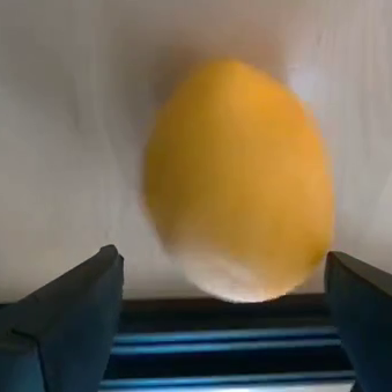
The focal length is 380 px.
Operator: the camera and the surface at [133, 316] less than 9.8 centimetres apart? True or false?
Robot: False.
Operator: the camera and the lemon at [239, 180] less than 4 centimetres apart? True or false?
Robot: False.
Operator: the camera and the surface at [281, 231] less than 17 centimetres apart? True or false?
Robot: True.
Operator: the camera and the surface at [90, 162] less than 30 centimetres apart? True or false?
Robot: True.
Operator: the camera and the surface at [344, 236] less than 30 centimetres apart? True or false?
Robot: True.
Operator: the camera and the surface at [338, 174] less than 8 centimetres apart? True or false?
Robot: False.
